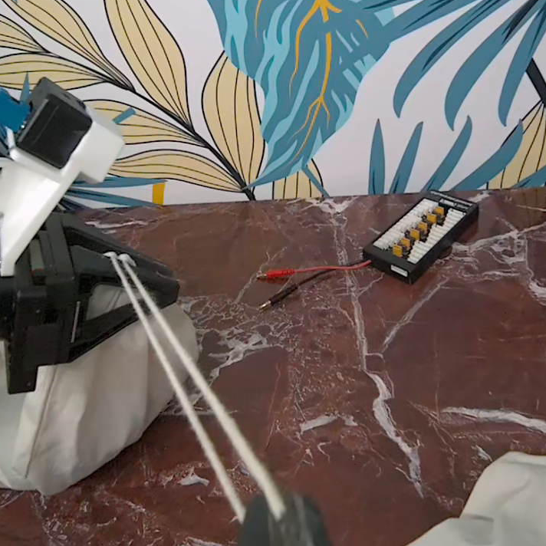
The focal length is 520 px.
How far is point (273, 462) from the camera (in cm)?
43.5
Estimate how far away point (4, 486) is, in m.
0.429
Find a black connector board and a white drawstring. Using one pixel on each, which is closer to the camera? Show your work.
Black connector board: at (439, 219), depth ≈ 62.3 cm
White drawstring: at (121, 261), depth ≈ 32.8 cm
Comparison: 32.8 < 62.3
Answer: white drawstring
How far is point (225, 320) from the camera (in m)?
0.577
